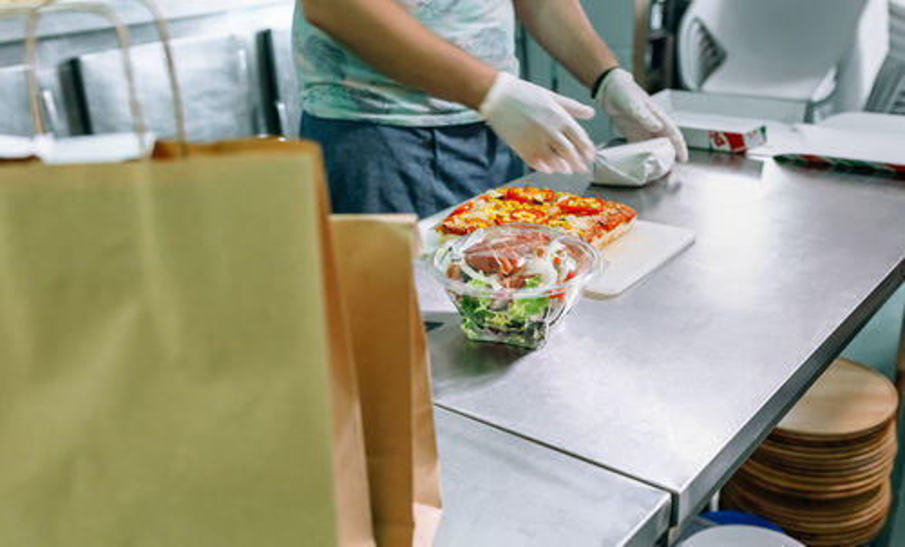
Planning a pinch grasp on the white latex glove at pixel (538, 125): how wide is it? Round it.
Around 0.1 metres, I'd say.

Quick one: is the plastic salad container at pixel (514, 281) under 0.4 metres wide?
Yes.

